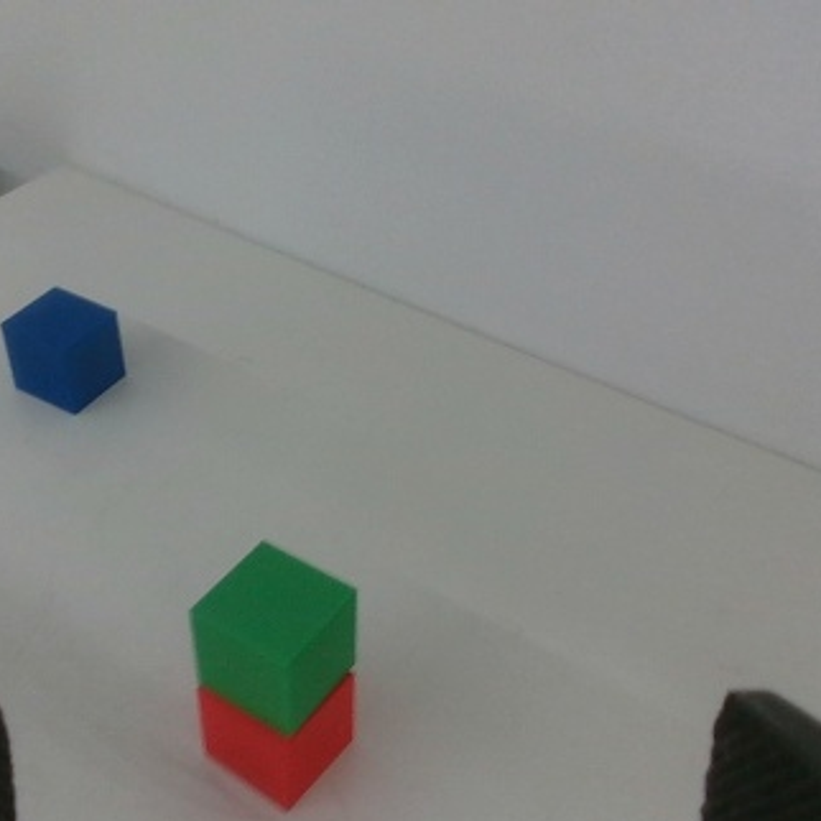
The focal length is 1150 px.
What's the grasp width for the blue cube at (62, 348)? approximately 6.6 centimetres
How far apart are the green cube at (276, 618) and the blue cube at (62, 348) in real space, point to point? approximately 27.9 centimetres
